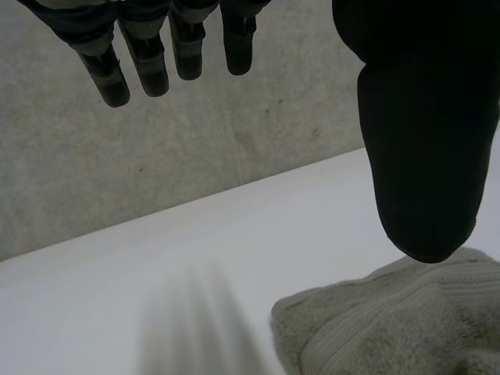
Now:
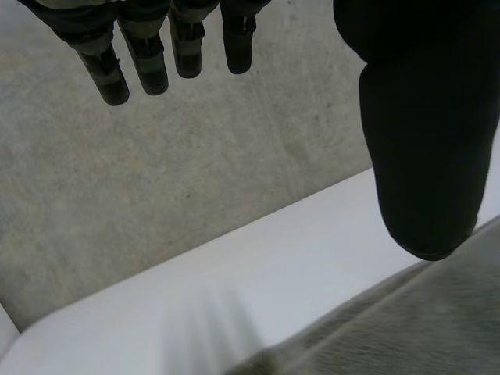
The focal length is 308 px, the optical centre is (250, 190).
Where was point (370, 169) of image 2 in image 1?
[314, 163]
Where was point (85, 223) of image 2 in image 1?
[43, 183]
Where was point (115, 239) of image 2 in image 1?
[69, 200]
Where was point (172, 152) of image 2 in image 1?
[129, 128]
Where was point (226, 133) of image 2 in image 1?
[181, 116]
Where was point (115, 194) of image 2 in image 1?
[72, 160]
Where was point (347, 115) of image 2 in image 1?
[296, 112]
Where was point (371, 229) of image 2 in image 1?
[286, 213]
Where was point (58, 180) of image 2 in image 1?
[19, 141]
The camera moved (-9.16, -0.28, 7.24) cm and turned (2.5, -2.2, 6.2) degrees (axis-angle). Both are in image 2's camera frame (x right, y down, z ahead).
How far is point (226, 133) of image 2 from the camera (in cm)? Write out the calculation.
Same point in image 1: (181, 116)
Lens distortion: small
With the camera's turn undone = (181, 116) rotated by (-2.5, 2.2, -6.2) degrees = (187, 138)
Shift in x = 187 − 226 = -39 px
Pixels from centre = 187 − 250 = -63 px
Depth = (focal length × move right − pixels from centre × move ahead) ÷ shift = (308 × (-9.16) − (-63) × 7.24) ÷ (-39) = (-2821.28 − (-456.12)) ÷ (-39) = -2365.16 ÷ (-39) = 60.6 cm
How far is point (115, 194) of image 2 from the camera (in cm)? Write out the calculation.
Same point in image 1: (72, 160)
Lens distortion: small
With the camera's turn undone = (72, 160) rotated by (-2.5, 2.2, -6.2) degrees = (86, 192)
Shift in x = 86 − 115 = -29 px
Pixels from centre = 86 − 250 = -164 px
Depth = (focal length × move right − pixels from centre × move ahead) ÷ shift = (308 × (-9.16) − (-164) × 7.24) ÷ (-29) = (-2821.28 − (-1187.36)) ÷ (-29) = -1633.92 ÷ (-29) = 56.3 cm
